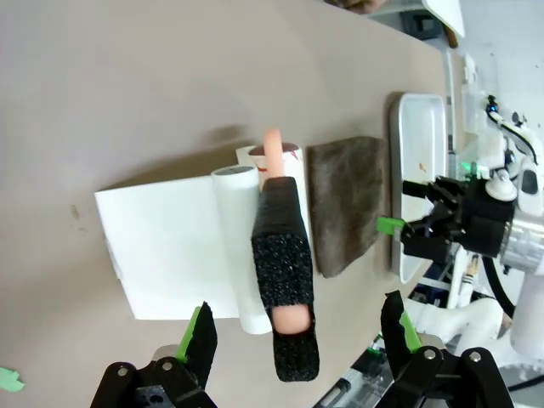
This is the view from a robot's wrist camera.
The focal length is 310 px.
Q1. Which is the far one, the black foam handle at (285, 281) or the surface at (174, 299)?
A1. The surface at (174, 299)

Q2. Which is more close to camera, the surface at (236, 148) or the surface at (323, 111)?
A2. The surface at (236, 148)

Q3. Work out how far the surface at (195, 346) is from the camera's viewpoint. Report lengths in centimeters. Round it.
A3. ~10 cm

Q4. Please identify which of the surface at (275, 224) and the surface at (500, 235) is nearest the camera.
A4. The surface at (275, 224)

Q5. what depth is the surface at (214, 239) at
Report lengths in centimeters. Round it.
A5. ~19 cm

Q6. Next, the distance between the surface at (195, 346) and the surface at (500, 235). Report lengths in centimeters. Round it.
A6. ~34 cm

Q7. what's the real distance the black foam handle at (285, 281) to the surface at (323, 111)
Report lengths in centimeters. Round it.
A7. ~28 cm

